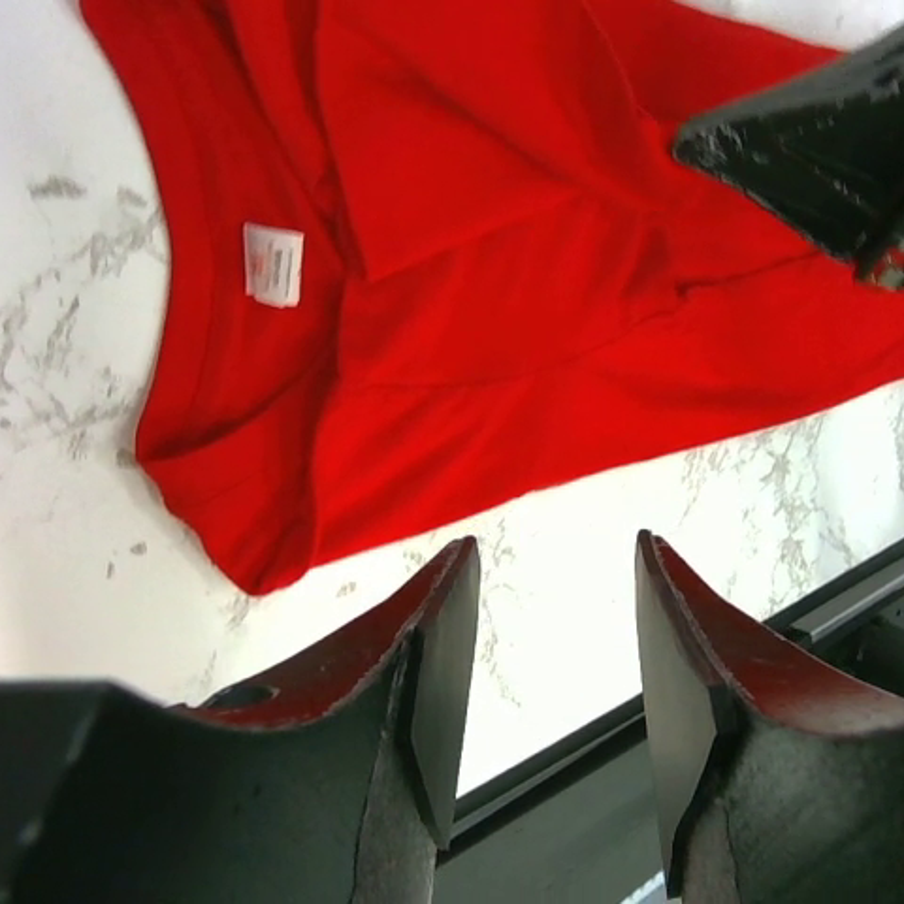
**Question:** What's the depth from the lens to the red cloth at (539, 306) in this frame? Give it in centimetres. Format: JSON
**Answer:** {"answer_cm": 35.2}

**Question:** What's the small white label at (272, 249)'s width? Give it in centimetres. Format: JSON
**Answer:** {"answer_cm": 2.0}

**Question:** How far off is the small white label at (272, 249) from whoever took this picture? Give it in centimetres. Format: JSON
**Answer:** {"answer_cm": 26.0}

